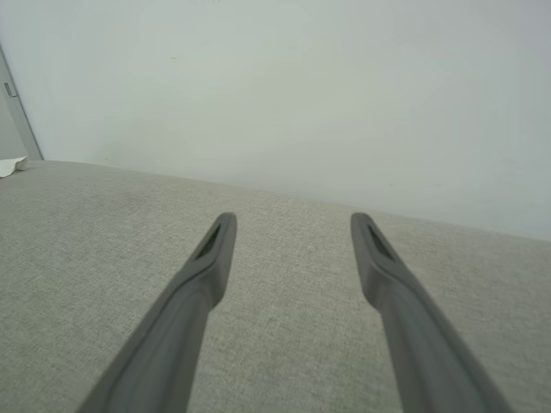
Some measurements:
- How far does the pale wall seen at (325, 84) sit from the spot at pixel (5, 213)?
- 44.9 cm
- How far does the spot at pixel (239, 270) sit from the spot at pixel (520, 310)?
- 19.7 cm
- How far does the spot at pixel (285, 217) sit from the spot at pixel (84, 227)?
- 19.7 cm
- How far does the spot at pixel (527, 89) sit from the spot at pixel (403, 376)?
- 46.4 cm
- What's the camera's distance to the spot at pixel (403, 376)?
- 6.2 cm
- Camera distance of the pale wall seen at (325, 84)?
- 45.0 cm
